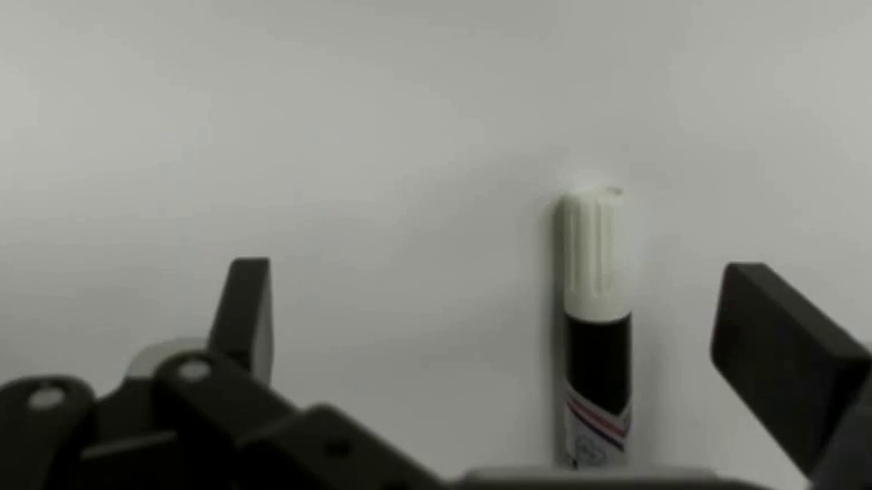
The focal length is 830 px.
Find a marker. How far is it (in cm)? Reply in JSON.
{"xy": [593, 244], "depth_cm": 19.1}
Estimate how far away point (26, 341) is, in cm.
21.2
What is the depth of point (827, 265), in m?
0.193
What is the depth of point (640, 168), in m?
0.189
